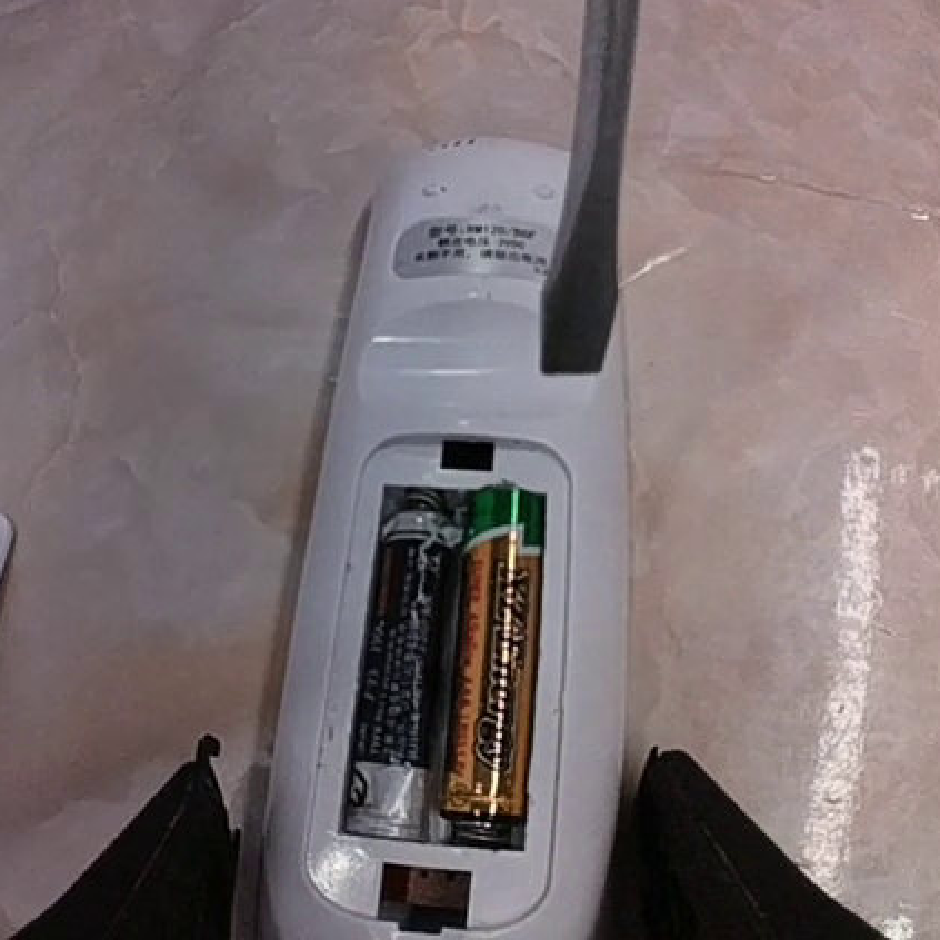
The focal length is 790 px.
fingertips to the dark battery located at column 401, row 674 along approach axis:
5 millimetres
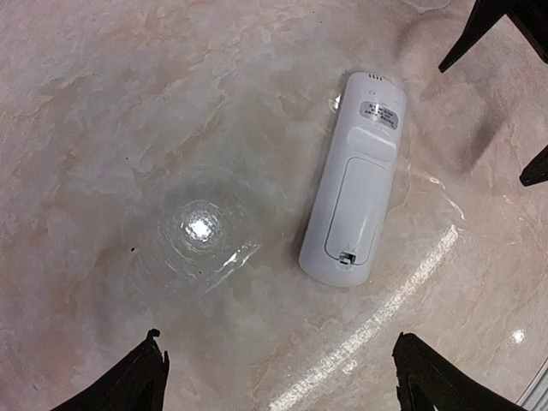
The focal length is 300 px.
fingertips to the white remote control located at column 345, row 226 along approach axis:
85 millimetres
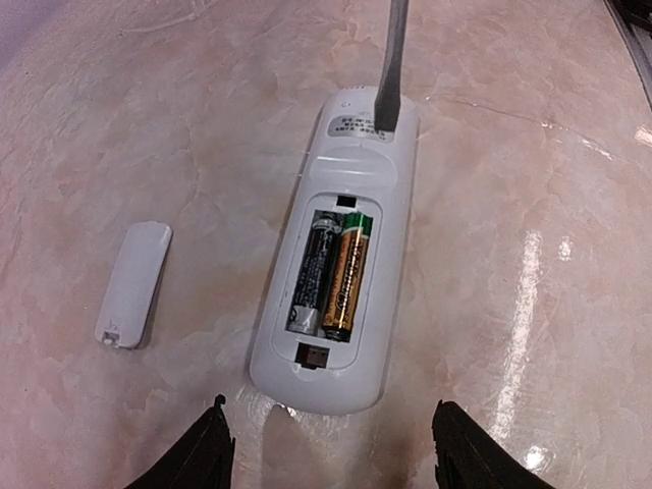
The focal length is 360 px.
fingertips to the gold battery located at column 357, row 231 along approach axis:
53 millimetres
